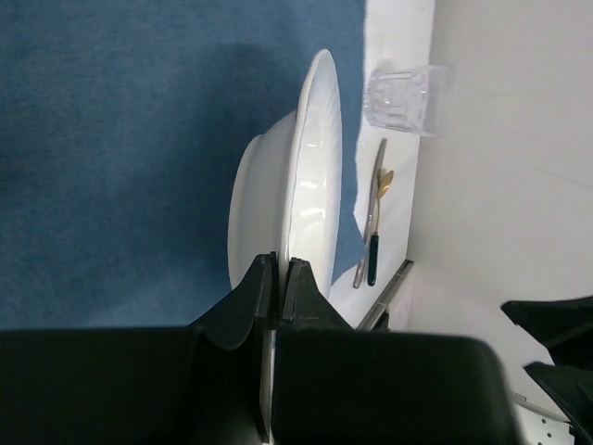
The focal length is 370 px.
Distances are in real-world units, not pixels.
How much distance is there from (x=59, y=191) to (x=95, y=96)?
0.151ft

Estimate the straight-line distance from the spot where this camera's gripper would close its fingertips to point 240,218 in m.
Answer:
0.038

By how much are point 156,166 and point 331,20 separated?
0.715ft

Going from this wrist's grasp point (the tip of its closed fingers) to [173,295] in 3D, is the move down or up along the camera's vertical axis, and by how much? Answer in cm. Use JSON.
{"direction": "down", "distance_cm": 2.7}

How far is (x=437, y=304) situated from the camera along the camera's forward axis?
2.903 feet

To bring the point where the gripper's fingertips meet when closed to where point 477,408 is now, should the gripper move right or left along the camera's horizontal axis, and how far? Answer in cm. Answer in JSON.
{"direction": "right", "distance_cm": 2.1}

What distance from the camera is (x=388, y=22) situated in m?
0.443

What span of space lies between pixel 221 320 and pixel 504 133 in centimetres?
74.4

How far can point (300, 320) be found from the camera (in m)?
0.084

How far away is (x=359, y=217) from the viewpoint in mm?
507

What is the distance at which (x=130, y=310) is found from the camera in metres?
0.205

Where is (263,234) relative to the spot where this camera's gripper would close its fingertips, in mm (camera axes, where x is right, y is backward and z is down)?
(-8, -4, -13)

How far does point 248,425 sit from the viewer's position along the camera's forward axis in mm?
75

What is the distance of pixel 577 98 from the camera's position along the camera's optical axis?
603 mm

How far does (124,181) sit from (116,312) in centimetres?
7.2

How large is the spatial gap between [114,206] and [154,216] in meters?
0.025

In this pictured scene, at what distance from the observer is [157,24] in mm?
182

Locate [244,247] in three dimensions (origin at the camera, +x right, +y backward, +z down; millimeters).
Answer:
(-24, -167, 10)

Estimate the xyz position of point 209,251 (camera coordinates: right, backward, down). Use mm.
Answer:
(-60, -252, 18)

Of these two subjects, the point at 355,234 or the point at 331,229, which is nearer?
the point at 331,229

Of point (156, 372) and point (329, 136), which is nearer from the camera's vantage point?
point (156, 372)

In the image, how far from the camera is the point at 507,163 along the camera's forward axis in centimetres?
69.2

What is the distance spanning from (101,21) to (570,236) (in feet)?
2.648

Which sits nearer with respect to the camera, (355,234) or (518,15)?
(355,234)

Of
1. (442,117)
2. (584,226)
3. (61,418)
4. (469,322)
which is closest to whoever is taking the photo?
(61,418)

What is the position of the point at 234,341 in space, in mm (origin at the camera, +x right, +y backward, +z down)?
(-11, -67, 21)

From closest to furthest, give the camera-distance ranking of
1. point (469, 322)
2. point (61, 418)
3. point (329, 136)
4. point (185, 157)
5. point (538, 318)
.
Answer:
point (61, 418) < point (185, 157) < point (329, 136) < point (538, 318) < point (469, 322)
